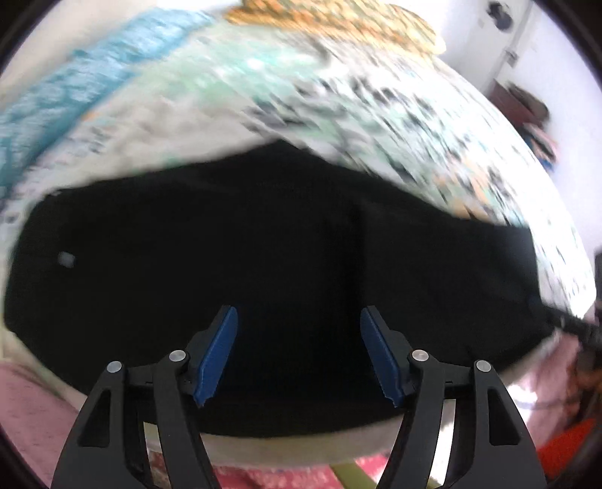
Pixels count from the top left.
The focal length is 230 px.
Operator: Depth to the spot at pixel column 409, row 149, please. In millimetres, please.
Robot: Roughly 310 millimetres from the viewpoint.
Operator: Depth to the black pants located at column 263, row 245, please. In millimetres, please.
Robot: Roughly 179 millimetres from the viewpoint.
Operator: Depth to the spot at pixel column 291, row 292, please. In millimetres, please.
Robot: Roughly 165 millimetres from the viewpoint.
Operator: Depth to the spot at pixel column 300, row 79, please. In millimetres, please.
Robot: Roughly 379 millimetres from the viewpoint.
